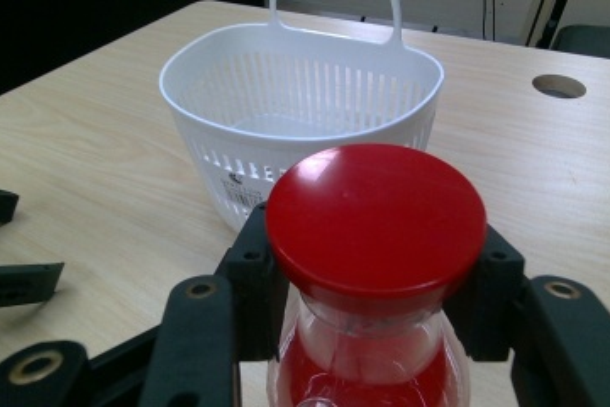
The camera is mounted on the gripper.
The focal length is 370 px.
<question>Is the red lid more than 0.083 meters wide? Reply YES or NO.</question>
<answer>NO</answer>
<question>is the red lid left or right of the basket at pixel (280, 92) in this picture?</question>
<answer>right</answer>
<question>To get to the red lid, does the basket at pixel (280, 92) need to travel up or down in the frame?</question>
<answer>down</answer>
